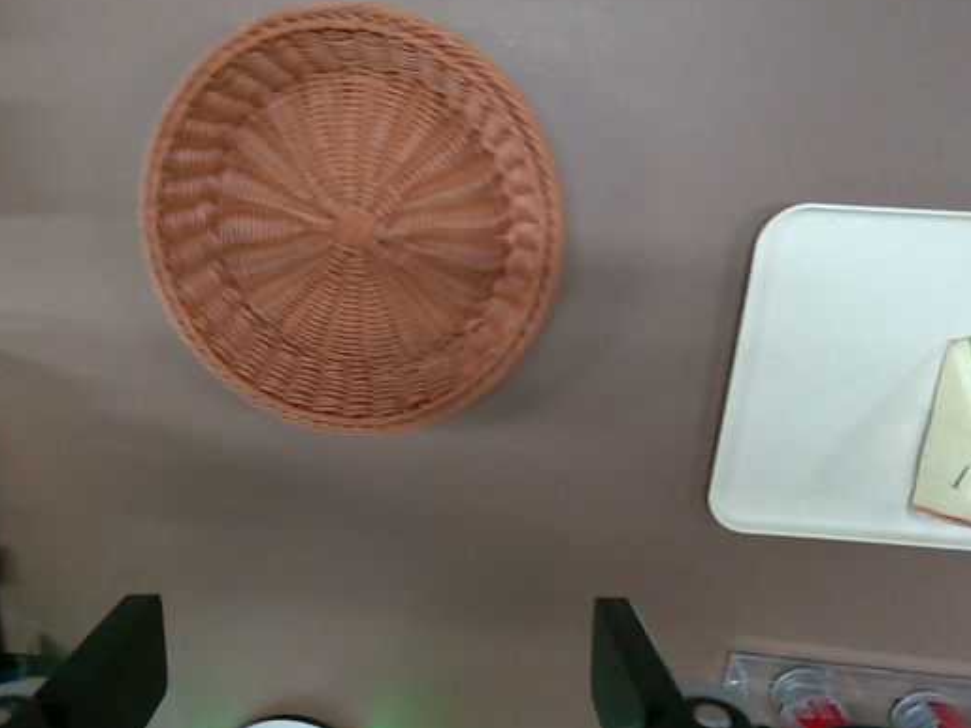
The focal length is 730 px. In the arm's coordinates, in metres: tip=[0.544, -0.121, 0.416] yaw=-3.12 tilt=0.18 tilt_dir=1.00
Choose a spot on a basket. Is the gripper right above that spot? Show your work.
Basket: at (353, 217)
Spot straight below the gripper: (474, 276)
Gap right in the image ≈ -0.088 m
Gap up in the image ≈ 0.043 m
Image right, in the arm's axes = (cos(yaw), sin(yaw)) = (cos(-3.12), sin(-3.12)) = (-1.000, -0.022)
Image up, in the arm's axes = (-sin(yaw), cos(yaw)) = (0.022, -1.000)
Move = gap right × image right + gap up × image up = -0.088 × (-1.000, -0.022) + 0.043 × (0.022, -1.000) = (0.089, -0.041) m
New position = tip + move = (0.544, -0.121) + (0.089, -0.041) = (0.633, -0.162) m
Length of the move = √(0.089² + (-0.041)²) = 0.098 m
Lined up (within 0.02 m)? 0.098 ≥ 0.02, so no
